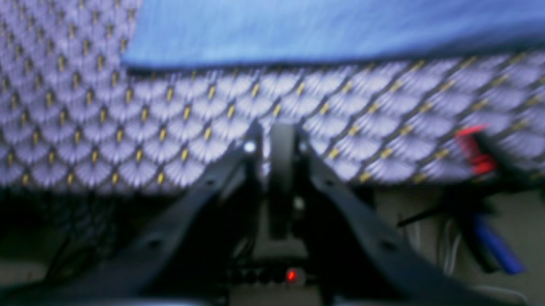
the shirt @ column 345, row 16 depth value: 10 in
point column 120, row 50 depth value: 10 in
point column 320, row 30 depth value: 10 in
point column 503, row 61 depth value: 9 in
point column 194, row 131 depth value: 9 in
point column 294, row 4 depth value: 10 in
